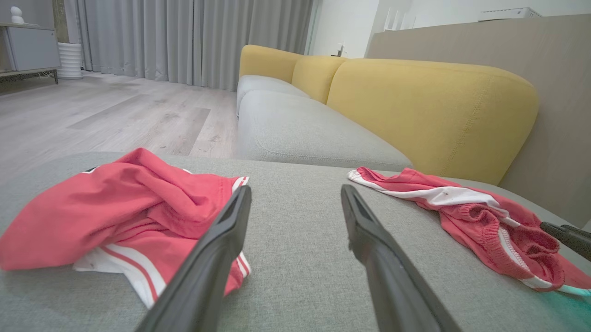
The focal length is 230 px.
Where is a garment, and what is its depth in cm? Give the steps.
Position in the image: (487, 222)
Edge pixels: (462, 244), (495, 193)
Size in the image = √((495 − 462)² + (244 − 193)²) = 61 px
Real size ≈ 7.8 cm
Distance from the camera = focal length × real size / size in the image = 230 × 7.8 / 61 = 29.4 cm
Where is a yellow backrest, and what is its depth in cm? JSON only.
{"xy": [452, 111], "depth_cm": 69.0}
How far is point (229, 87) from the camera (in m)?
3.429
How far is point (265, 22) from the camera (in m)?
3.145
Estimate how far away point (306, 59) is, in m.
2.257
